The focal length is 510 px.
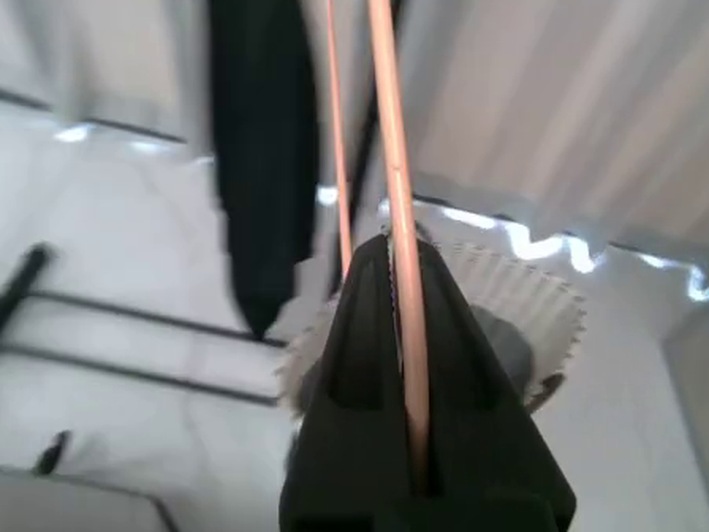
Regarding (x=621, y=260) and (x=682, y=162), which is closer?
(x=682, y=162)

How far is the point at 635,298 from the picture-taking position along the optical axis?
1.489 m

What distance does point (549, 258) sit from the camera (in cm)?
151.9

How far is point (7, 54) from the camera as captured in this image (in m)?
1.417

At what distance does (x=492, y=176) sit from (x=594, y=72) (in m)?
0.373

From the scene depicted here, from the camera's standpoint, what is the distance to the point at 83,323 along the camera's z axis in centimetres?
119.3

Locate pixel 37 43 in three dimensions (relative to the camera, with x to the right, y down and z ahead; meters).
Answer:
(-0.804, -0.564, 1.279)

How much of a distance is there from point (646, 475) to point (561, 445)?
0.210 metres

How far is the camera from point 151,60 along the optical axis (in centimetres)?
133.0

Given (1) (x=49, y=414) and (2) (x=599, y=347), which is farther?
(2) (x=599, y=347)

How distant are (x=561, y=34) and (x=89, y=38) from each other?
1.143 metres

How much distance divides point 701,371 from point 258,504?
3.718 feet

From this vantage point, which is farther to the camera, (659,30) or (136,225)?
(136,225)

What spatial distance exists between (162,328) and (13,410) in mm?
338

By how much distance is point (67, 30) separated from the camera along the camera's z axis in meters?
1.286

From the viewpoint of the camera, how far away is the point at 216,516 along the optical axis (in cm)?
100.7

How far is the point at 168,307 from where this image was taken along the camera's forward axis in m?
1.251

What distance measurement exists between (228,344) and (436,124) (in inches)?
29.38

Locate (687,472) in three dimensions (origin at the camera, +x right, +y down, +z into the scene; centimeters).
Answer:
(79.7, 49.5, 122.2)

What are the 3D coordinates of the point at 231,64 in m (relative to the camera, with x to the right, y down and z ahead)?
(-0.147, -0.242, 0.611)

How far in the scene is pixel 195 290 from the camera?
1.293m
